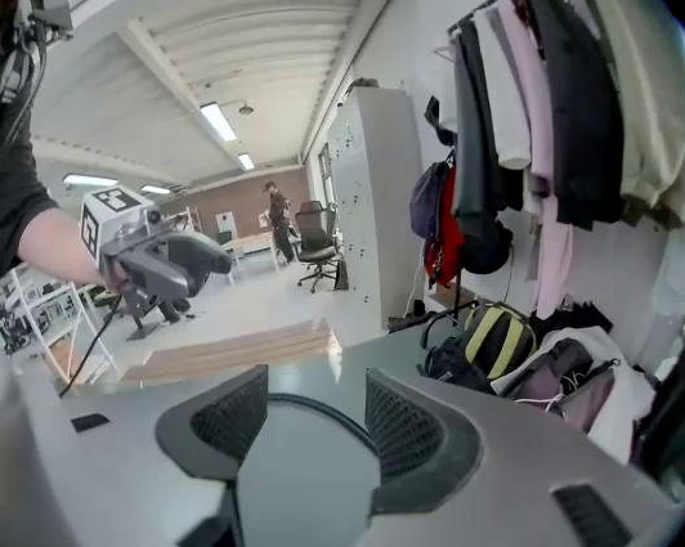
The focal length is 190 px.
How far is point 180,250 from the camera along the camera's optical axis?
0.194m

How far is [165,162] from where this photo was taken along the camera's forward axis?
2.776 metres

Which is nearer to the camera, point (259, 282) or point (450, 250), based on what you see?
point (450, 250)

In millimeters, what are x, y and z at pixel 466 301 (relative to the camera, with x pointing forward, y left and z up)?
(1126, -780, -173)

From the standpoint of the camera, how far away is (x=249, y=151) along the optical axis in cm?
393.7

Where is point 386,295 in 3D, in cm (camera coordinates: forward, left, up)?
(156.5, -36.1, -17.6)

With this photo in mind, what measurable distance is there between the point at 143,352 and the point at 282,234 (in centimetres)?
300.5

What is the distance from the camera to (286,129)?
3.410 meters

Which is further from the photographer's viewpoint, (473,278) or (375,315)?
(375,315)

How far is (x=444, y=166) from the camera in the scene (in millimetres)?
801

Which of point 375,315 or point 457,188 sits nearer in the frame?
point 457,188

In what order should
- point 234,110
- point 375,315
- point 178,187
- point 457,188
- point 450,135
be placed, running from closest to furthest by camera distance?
point 457,188, point 450,135, point 375,315, point 234,110, point 178,187

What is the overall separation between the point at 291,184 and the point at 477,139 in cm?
455.0

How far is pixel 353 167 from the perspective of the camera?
1.443 meters

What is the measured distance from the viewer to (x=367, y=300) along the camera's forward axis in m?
1.842

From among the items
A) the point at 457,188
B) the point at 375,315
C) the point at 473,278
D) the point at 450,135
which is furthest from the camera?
the point at 375,315

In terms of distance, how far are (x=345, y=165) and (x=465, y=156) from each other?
1.261 metres

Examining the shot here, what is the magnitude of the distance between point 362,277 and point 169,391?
1709mm

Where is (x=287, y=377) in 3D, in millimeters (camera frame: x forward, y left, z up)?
(891, 269, -535)

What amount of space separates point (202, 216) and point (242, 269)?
5.811 feet

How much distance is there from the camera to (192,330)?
6.266ft

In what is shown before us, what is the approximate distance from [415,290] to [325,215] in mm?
1823

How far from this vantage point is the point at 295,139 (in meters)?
3.979
